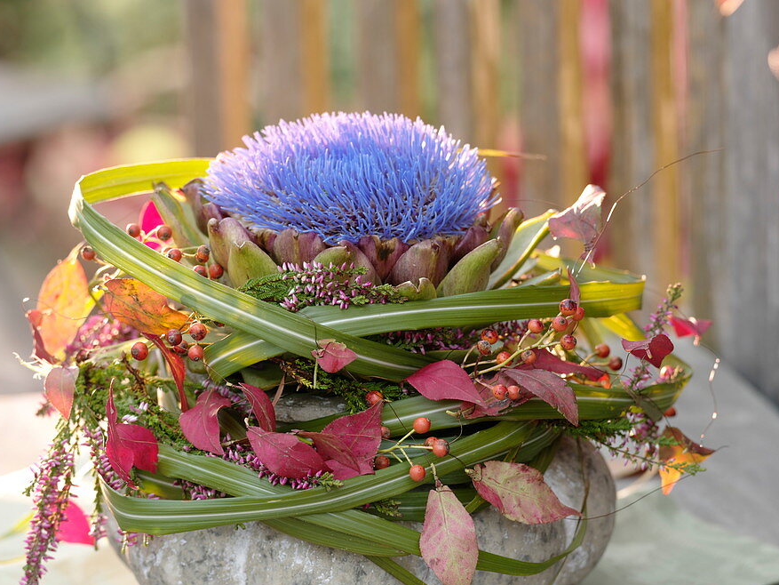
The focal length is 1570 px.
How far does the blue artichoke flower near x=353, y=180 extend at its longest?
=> 11.3 centimeters end to end.
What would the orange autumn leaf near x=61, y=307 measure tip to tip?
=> 4.3 centimeters.
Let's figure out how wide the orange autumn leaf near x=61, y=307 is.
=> 2.2 centimeters or so.
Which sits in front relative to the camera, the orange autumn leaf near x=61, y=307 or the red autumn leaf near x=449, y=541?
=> The red autumn leaf sits closer.
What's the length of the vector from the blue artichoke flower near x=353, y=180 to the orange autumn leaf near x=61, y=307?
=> I'd say 14.1 centimeters.
